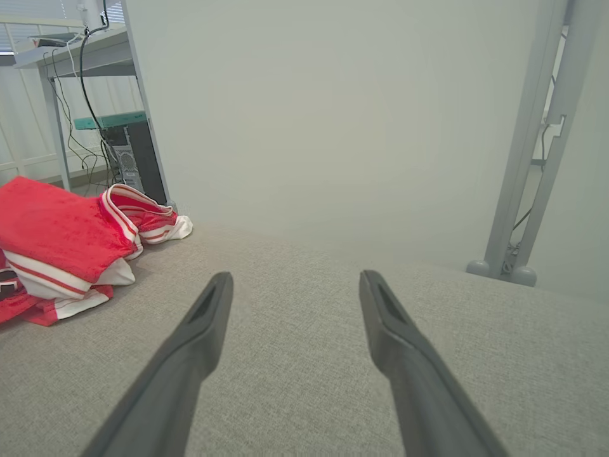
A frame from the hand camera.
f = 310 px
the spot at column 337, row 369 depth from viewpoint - 0.20 meters
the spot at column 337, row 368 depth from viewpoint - 0.20 meters
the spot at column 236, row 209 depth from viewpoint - 0.93 meters
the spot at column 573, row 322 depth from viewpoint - 0.25 meters
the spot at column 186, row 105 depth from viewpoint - 0.89 meters
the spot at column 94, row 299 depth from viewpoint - 0.28 meters
